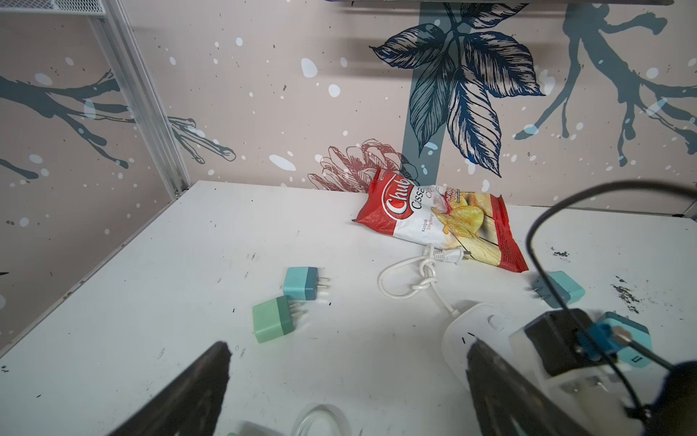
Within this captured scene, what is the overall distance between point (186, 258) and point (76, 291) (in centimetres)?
14.3

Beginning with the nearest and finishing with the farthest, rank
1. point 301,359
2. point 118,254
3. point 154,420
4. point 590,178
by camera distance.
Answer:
point 154,420
point 301,359
point 118,254
point 590,178

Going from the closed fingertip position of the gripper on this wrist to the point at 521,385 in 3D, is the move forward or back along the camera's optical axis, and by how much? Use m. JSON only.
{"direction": "back", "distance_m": 0.024}

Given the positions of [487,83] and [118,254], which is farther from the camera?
[487,83]

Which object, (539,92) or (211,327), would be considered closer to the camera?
(211,327)

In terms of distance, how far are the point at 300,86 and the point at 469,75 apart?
1.076 feet

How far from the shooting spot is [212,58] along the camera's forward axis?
0.481 meters

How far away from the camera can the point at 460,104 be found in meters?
0.489

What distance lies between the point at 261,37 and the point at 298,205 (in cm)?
30.5

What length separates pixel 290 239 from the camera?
1.488ft

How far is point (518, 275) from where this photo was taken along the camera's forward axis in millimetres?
397

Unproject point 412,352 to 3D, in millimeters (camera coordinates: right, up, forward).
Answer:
(82, -162, 303)

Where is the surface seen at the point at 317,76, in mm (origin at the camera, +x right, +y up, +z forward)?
(-59, 251, 485)

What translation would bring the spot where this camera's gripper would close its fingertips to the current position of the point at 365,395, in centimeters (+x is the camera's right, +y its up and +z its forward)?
(2.1, -13.6, 17.4)

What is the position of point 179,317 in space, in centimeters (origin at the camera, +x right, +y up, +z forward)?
(-22.9, -13.4, 33.4)

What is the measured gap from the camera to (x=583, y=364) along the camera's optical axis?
0.487 ft

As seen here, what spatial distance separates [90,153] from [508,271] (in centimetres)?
75.5

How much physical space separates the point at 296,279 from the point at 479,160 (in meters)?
0.458

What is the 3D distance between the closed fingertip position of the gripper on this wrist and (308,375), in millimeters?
230

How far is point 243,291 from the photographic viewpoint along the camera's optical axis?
0.366 metres

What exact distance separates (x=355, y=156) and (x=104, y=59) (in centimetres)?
50.4

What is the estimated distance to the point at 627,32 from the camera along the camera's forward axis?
0.402 m

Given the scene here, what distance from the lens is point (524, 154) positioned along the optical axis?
527mm

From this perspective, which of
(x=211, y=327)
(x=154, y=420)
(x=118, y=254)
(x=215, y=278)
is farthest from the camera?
(x=118, y=254)

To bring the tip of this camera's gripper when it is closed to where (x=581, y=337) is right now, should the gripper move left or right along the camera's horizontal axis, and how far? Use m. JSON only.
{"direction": "right", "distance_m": 0.153}

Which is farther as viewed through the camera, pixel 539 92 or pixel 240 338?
pixel 539 92

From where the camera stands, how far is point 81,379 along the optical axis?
0.276 m
